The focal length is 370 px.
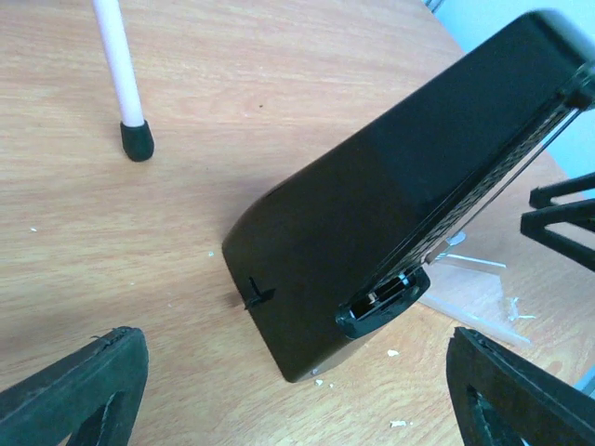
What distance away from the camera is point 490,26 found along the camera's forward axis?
0.718m

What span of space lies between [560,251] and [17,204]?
337 millimetres

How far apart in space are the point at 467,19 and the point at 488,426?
34.60 inches

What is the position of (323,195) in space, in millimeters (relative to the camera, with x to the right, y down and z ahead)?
(13, -11, 170)

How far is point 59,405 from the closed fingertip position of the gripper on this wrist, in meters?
0.053

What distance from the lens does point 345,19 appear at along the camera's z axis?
21.48 inches

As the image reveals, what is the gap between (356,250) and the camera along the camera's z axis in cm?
16.2

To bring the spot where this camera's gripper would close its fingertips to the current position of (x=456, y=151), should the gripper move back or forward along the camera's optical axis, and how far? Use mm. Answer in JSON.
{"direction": "forward", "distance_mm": 32}

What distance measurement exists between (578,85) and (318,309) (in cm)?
13.6

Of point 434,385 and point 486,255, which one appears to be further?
point 486,255

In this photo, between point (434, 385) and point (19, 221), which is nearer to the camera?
point (19, 221)

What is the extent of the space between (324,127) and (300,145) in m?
0.048

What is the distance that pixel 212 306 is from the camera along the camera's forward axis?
0.732 feet

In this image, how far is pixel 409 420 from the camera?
241mm

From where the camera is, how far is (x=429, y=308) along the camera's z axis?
0.303 metres

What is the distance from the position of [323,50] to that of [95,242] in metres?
0.370

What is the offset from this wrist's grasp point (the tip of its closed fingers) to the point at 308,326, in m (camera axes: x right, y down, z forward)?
(0.007, 0.023, 0.097)

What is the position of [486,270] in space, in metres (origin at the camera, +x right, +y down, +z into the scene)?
(0.195, 0.051, 0.367)

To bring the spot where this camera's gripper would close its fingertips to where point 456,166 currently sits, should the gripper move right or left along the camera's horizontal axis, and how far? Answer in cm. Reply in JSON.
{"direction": "right", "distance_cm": 5.7}

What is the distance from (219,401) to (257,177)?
167 mm

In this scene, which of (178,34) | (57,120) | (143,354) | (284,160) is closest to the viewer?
(143,354)

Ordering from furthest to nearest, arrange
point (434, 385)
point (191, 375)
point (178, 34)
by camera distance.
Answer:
point (178, 34) → point (434, 385) → point (191, 375)

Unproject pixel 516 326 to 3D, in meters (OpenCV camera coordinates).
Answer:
(0.211, 0.101, 0.342)

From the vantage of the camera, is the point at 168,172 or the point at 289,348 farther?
the point at 168,172

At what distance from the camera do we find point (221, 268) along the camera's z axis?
239 mm

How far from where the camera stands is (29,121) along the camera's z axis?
233 mm

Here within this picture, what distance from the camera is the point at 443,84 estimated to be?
0.127m
